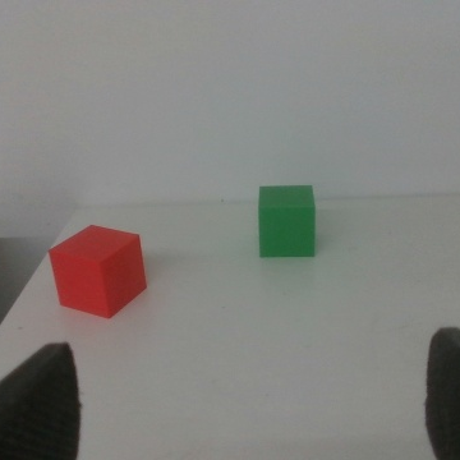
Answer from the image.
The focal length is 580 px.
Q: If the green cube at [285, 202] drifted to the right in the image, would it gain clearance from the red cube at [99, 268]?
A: Yes
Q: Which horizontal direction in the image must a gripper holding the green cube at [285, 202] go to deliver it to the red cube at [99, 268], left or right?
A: Left
